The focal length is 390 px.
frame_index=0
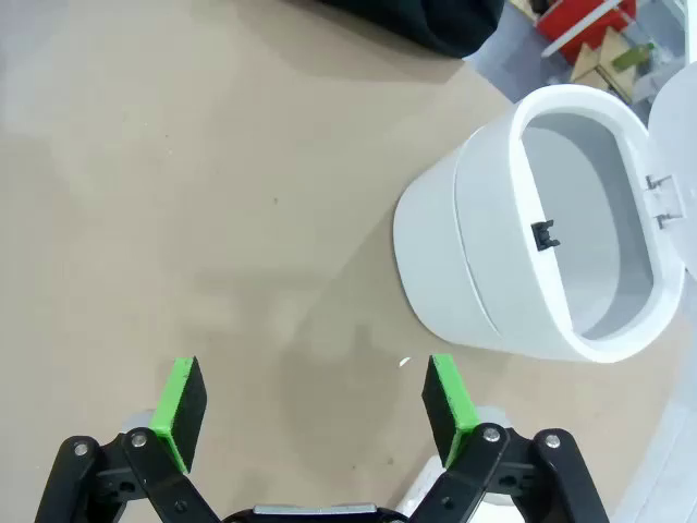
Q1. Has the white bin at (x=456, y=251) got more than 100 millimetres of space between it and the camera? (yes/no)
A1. yes

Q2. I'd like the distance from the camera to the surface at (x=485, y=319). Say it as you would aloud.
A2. one hundred ninety-five millimetres

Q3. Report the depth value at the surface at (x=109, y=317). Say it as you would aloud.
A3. two hundred seventeen millimetres

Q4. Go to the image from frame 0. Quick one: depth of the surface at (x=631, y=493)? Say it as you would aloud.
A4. three hundred nineteen millimetres

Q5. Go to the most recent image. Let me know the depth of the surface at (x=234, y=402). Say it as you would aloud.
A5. two hundred thirty-three millimetres

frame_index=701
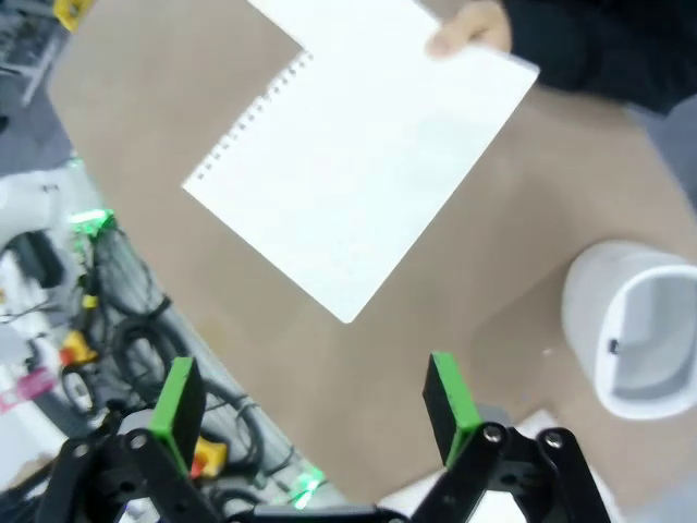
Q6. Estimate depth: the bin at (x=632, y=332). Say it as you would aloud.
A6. three hundred sixty millimetres

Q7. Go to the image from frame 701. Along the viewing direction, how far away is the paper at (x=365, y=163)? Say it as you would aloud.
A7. two hundred twenty-four millimetres

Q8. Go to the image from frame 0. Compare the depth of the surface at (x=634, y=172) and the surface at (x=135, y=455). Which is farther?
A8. the surface at (x=634, y=172)

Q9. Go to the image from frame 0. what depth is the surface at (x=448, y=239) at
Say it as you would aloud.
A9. one hundred ninety-nine millimetres

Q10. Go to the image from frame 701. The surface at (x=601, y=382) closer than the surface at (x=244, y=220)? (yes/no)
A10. no

